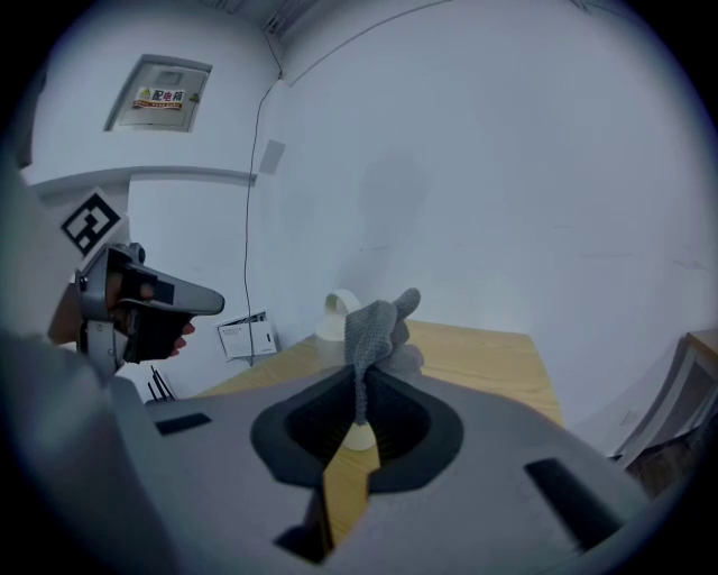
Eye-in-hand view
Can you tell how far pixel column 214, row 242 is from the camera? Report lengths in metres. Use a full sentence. The camera depth at pixel column 214, row 242 is 0.685 meters.
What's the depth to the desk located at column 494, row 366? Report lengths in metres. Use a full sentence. The desk located at column 494, row 366 has a depth from the camera of 0.273 meters.
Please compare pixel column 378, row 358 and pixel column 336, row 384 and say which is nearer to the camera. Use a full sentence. Comparing pixel column 378, row 358 and pixel column 336, row 384, the smaller distance from the camera belongs to pixel column 336, row 384.
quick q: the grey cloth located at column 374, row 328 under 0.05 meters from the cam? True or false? false
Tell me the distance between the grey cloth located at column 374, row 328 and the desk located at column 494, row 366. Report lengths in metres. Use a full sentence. The straight-line distance between the grey cloth located at column 374, row 328 and the desk located at column 494, row 366 is 0.342 meters.
